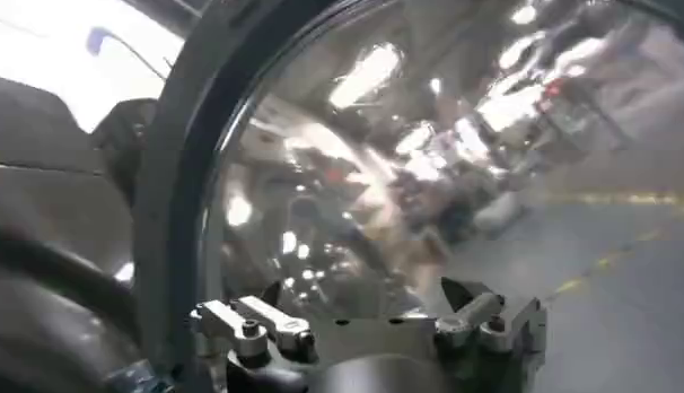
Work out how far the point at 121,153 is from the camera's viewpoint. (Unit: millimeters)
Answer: 566
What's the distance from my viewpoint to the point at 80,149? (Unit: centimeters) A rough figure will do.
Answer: 43
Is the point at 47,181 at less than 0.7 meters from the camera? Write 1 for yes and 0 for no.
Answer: 1
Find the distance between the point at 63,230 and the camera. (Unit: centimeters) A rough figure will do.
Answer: 34
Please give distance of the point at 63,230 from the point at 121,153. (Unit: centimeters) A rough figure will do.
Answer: 26
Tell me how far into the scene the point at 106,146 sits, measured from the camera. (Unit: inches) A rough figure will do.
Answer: 22
